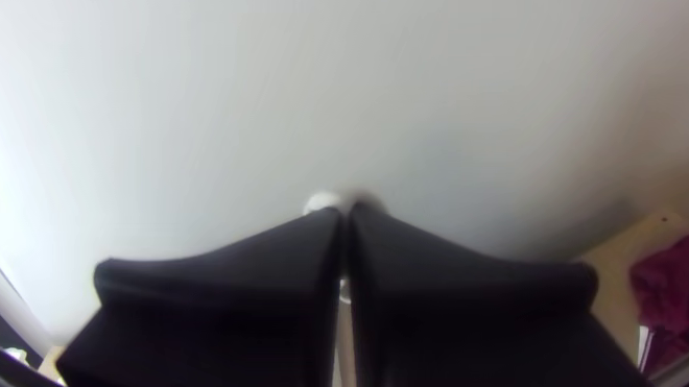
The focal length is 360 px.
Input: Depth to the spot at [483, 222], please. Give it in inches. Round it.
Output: 18
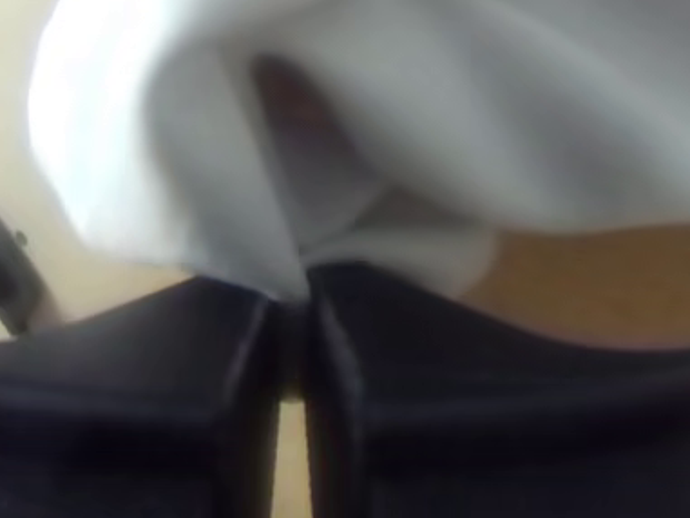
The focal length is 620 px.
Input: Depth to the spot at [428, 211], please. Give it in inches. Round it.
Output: 4
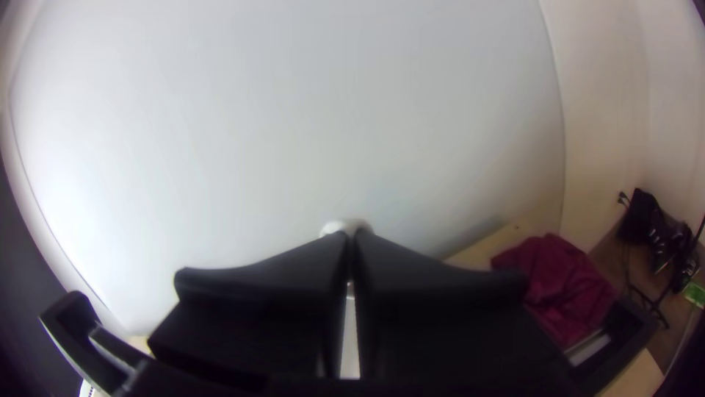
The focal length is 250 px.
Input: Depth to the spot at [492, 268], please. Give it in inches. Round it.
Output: 14
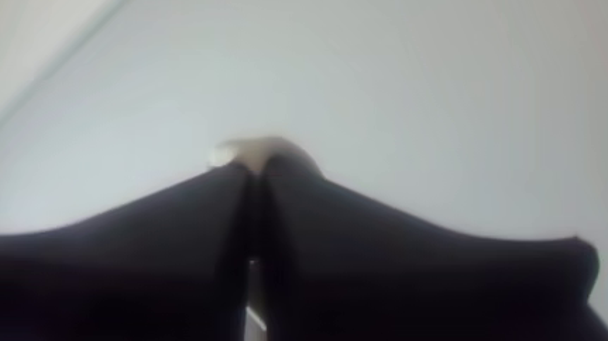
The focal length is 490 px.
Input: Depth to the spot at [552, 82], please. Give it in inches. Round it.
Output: 25
